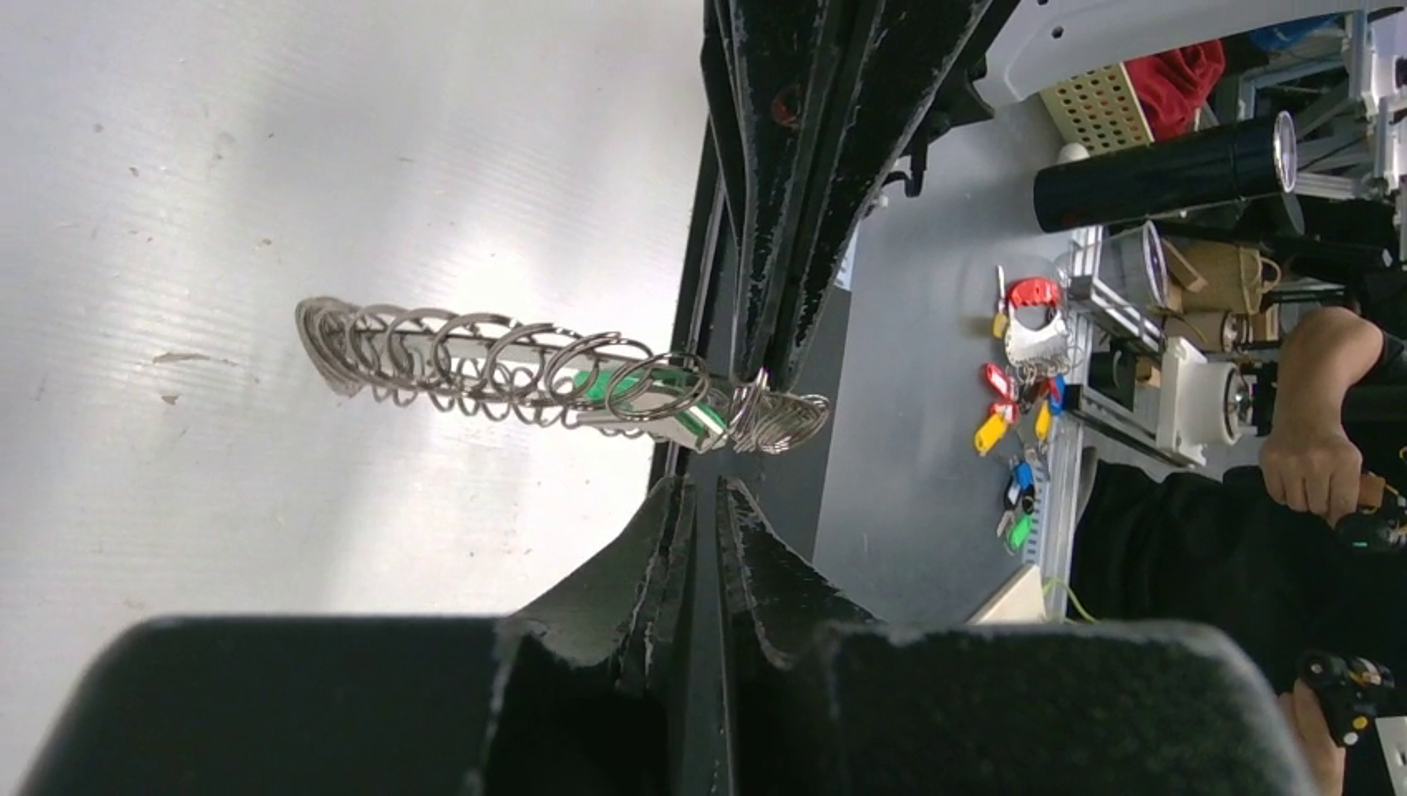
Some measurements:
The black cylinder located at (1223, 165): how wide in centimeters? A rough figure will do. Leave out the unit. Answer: 6
